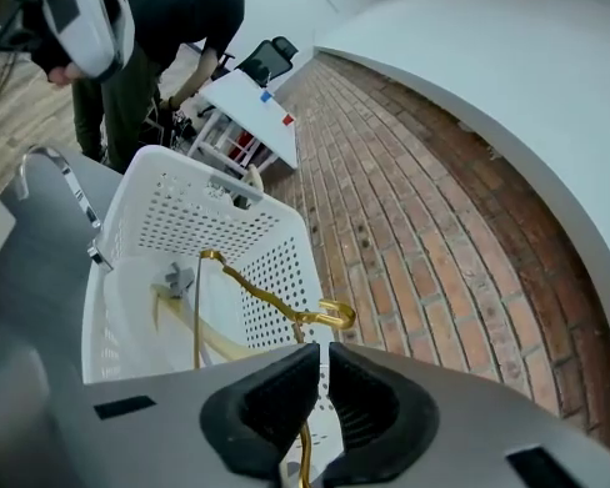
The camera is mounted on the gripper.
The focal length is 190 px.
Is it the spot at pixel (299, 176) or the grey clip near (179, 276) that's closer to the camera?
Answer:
That's the grey clip near (179, 276).
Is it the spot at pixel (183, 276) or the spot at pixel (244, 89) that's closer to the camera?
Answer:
That's the spot at pixel (183, 276).
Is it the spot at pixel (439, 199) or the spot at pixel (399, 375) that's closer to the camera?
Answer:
That's the spot at pixel (399, 375).
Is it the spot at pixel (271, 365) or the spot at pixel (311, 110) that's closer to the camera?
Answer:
That's the spot at pixel (271, 365).
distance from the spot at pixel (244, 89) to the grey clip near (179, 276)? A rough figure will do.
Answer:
123 cm or so.
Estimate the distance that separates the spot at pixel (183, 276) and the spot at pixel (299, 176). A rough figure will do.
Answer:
Estimated: 84 cm.
